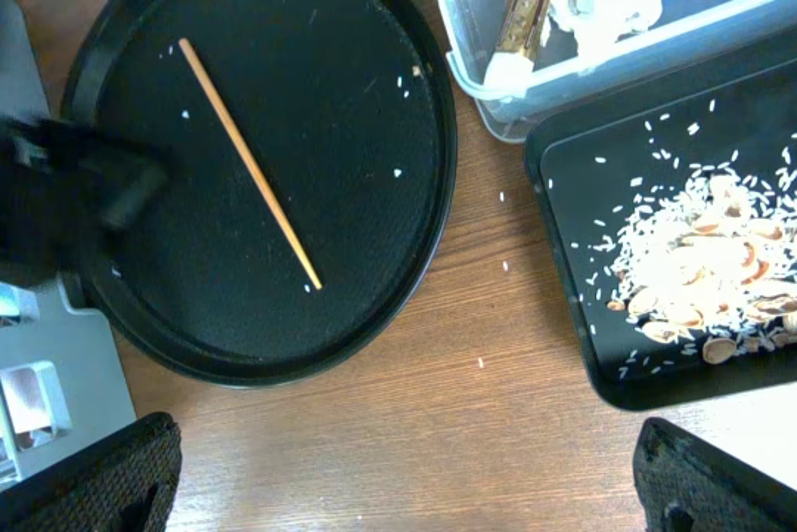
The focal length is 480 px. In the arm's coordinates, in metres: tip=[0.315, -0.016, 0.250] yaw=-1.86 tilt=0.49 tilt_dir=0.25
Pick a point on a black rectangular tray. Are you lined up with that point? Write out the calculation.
Black rectangular tray: at (704, 238)
Going straight down, the gripper lands at: (503, 309)
Offset right in the image ~ 0.130 m
Offset up in the image ~ 0.051 m
Image right, in the arm's axes = (cos(yaw), sin(yaw)) = (cos(-1.86), sin(-1.86)) = (-0.285, -0.958)
Image up, in the arm's axes = (-sin(yaw), cos(yaw)) = (0.958, -0.285)
Move = offset right * image right + offset up * image up = 0.130 * (-0.285, -0.958) + 0.051 * (0.958, -0.285) = (0.012, -0.139) m
New position = tip + move = (0.315, -0.016) + (0.012, -0.139) = (0.327, -0.155) m
Distance to move = sqrt(0.012**2 + (-0.139)**2) = 0.140 m
Lined up (within 0.02 m)? 0.140 >= 0.02, so no
